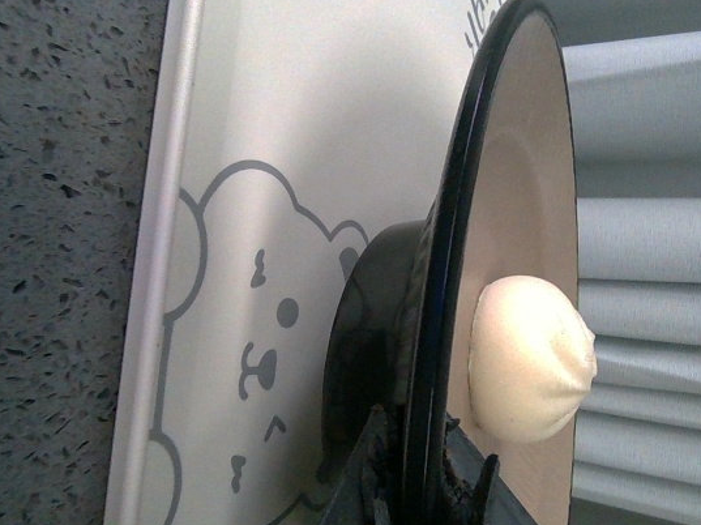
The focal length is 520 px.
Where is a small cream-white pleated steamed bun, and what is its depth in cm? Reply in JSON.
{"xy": [529, 358], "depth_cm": 16.2}
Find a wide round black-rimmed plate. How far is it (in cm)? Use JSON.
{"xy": [457, 221], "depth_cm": 7.7}
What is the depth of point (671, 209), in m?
0.330
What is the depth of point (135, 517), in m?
0.104
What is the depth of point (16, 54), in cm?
8.7
